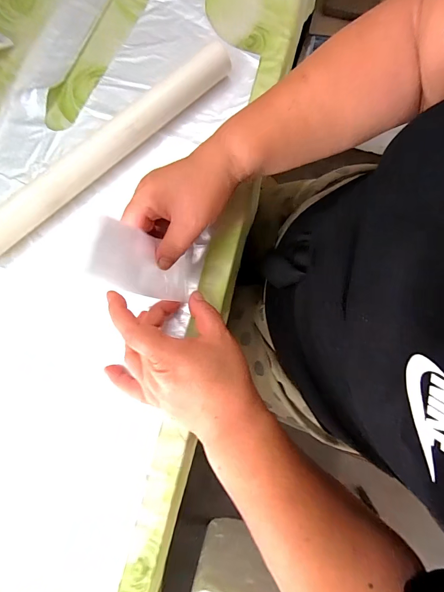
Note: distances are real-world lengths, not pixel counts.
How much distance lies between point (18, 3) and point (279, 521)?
2.179ft

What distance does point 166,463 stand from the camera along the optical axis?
1.095ft

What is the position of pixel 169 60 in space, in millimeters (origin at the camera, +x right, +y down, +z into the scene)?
(-67, -306, 385)

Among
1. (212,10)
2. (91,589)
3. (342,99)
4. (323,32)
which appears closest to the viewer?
(342,99)

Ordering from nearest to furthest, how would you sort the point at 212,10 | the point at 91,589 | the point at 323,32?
the point at 91,589, the point at 212,10, the point at 323,32

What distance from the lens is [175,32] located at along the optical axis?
0.387 metres

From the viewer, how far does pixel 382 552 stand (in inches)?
9.69

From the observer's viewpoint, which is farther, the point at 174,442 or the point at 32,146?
the point at 32,146

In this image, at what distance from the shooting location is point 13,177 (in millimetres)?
383

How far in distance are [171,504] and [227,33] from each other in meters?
0.545

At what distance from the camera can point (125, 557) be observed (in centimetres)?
33.0

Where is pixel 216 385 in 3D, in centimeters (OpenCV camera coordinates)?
(-0.4, 7.0, 27.6)

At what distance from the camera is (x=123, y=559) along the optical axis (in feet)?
1.080

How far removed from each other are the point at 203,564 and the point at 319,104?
503mm

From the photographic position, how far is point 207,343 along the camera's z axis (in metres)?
0.289

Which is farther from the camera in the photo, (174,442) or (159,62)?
(159,62)

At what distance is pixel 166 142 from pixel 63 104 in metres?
0.144

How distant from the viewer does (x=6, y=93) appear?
39.9 cm

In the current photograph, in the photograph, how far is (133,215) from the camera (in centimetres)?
29.0

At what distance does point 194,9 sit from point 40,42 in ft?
0.678

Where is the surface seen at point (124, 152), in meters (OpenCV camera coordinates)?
(-0.110, -0.166, 0.353)

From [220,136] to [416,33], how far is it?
181mm

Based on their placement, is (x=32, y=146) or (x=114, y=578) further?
(x=32, y=146)
